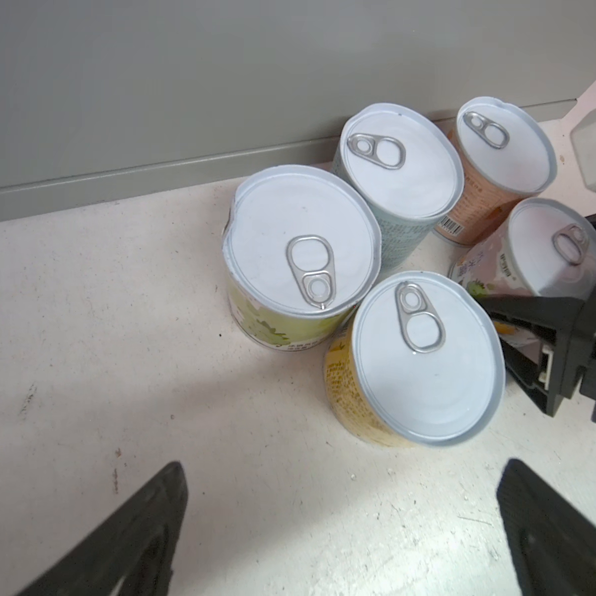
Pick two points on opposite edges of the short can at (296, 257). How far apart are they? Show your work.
Actual size ~ 7.1 cm
Endpoints: (223, 254), (379, 262)
Apparent size = sqrt((379 - 223)**2 + (262 - 254)**2) = 156 px
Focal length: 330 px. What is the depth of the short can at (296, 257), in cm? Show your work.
Depth = focal length * actual size / apparent size = 330 * 7.1 / 156 = 15.0 cm
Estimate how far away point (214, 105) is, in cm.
17.6
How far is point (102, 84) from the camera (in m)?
0.145
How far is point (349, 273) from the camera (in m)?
0.156
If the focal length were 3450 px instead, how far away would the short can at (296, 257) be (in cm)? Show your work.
Depth = focal length * actual size / apparent size = 3450 * 7.1 / 156 = 157.0 cm
